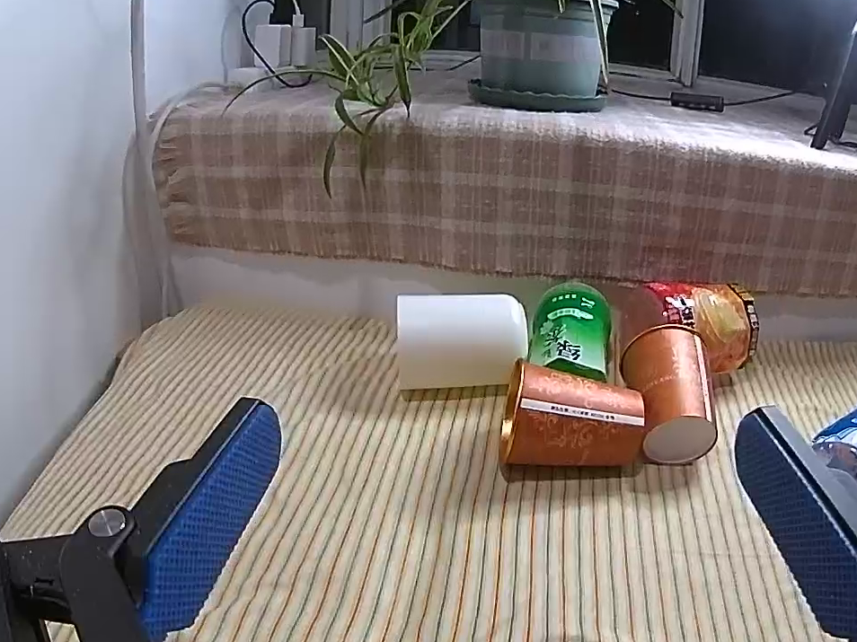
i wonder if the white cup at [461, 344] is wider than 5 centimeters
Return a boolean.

True

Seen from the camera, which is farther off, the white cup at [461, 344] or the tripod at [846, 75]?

That would be the tripod.

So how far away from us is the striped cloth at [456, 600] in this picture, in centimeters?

It's about 25 centimeters away.

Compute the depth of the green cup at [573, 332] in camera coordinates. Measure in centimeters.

Looks like 41 centimeters.

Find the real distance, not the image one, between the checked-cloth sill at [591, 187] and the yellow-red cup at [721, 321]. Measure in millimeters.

Close to 156 millimeters.

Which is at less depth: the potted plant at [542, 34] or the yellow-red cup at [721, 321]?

The yellow-red cup sits closer.

